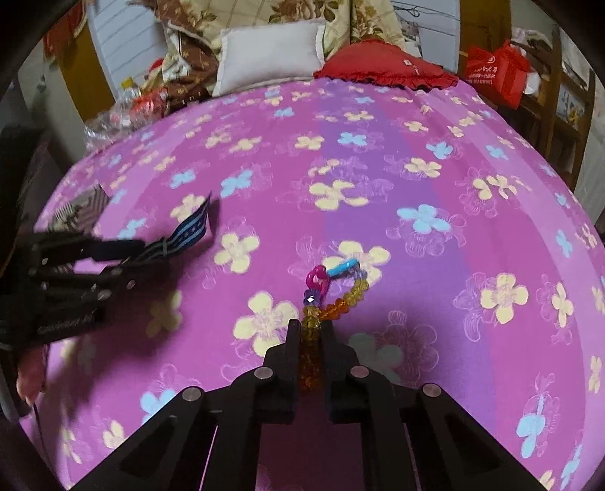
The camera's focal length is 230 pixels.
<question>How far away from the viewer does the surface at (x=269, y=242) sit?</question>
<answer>around 0.177 meters</answer>
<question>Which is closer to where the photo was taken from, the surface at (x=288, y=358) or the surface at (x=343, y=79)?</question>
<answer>the surface at (x=288, y=358)</answer>
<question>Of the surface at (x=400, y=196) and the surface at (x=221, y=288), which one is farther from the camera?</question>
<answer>the surface at (x=400, y=196)</answer>
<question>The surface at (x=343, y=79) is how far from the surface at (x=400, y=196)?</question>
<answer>around 0.484 meters</answer>
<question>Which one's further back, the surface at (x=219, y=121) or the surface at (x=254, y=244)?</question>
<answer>the surface at (x=219, y=121)</answer>
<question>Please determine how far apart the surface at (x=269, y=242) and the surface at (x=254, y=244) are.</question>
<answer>around 0.012 meters</answer>
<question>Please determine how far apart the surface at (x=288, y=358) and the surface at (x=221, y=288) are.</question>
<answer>around 0.095 meters</answer>
